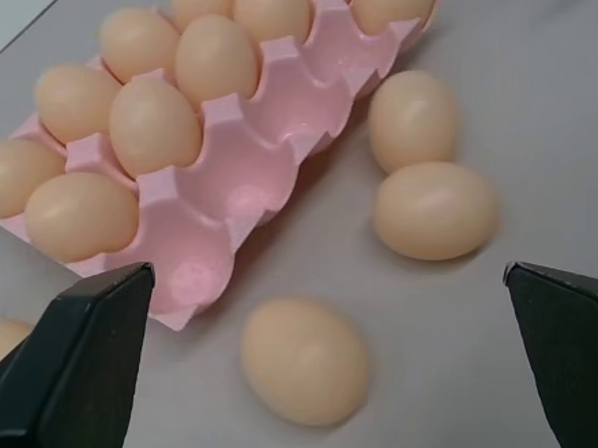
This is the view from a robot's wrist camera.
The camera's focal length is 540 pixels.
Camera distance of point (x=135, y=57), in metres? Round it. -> 0.26
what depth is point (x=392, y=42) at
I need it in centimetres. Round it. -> 26
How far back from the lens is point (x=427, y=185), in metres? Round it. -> 0.21
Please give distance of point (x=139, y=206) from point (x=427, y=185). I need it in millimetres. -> 113
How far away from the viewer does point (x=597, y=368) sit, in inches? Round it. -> 3
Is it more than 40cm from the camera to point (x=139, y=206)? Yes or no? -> no
